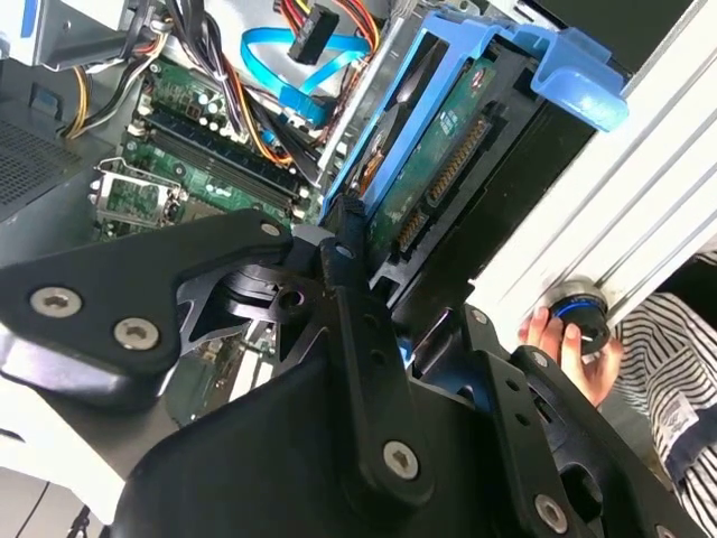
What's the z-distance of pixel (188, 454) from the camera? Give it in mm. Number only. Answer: 57
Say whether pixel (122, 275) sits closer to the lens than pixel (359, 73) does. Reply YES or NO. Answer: YES.
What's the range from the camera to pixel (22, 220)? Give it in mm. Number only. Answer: 292
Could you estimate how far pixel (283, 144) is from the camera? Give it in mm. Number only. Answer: 321
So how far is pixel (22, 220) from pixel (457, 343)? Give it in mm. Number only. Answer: 309
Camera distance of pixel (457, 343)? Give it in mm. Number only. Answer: 116
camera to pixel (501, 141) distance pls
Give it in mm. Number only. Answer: 108
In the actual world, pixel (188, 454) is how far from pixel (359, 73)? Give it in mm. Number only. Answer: 280
